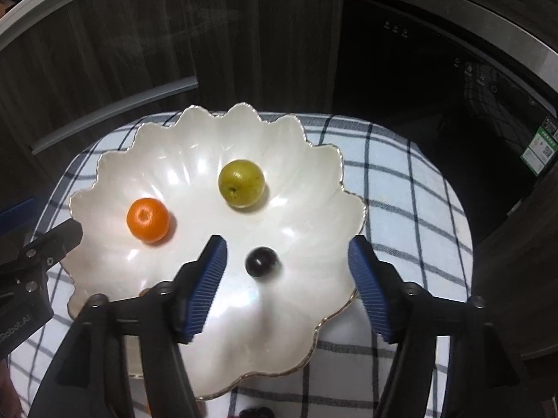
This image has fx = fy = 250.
Q: In terms of actual size, which is smaller: the green fruit at (242, 183) or the dark round fruit at (262, 259)?
A) the green fruit B) the dark round fruit
A: B) the dark round fruit
Q: Quick one: in the image, is the checked cloth at (416, 228) right of the dark round fruit at (262, 259) or left of it?
A) right B) left
A: A) right
Q: Horizontally in the photo, is the path from the checked cloth at (416, 228) to the green fruit at (242, 183) to the right or to the left?
A) left B) right
A: A) left
Q: The green fruit at (242, 183) is the goal: which vertical direction on screen gets the dark round fruit at (262, 259) there?
A) up B) down
A: A) up
